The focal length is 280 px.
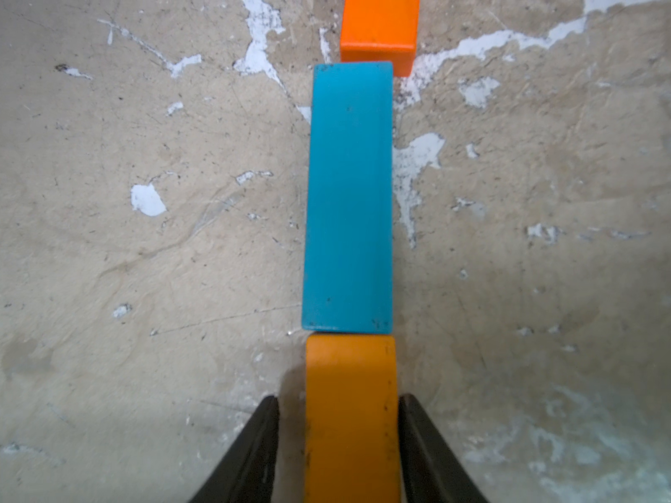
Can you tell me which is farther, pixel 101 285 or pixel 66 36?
pixel 66 36

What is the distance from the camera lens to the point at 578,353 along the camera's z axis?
97 mm

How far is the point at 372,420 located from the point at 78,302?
121mm

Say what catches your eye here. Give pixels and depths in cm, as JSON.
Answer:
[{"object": "bottom orange bar", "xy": [352, 413], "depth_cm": 8.6}]

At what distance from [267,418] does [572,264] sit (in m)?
0.11

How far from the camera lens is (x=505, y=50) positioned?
11.6 centimetres

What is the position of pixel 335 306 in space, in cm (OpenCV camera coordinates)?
(0.0, 1.7, 9.1)

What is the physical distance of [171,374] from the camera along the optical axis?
0.11 meters

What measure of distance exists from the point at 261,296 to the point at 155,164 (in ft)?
0.23

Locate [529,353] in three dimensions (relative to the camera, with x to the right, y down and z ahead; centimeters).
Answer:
(6.7, 3.3, 9.8)

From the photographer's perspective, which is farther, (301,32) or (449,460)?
(301,32)

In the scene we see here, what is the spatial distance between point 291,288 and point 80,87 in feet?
0.43

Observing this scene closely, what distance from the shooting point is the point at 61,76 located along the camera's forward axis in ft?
0.43

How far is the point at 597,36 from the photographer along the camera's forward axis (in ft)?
0.37

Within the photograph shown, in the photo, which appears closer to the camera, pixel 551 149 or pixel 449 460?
pixel 449 460

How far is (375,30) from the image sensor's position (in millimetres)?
106

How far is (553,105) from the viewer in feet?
0.36

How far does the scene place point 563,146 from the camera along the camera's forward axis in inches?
4.26
